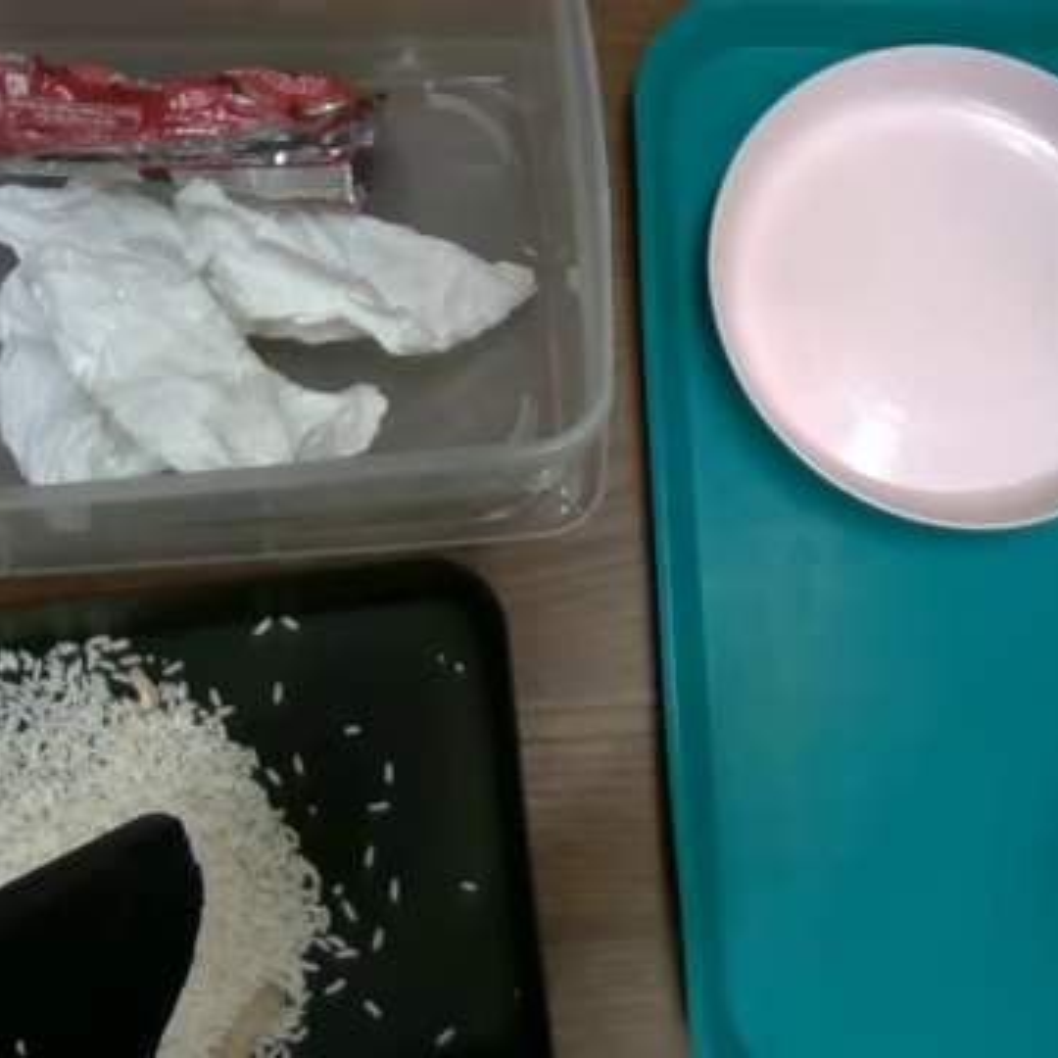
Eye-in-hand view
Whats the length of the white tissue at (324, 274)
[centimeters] Maybe 9.9 cm.
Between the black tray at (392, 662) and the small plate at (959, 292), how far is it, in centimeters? Roughly 25.1 cm in a straight line.
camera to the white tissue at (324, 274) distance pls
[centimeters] About 29.8 cm.
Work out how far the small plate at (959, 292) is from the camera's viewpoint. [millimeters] Somewhere near 368 mm.
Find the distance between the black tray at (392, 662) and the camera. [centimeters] I'd say 32.4 cm.
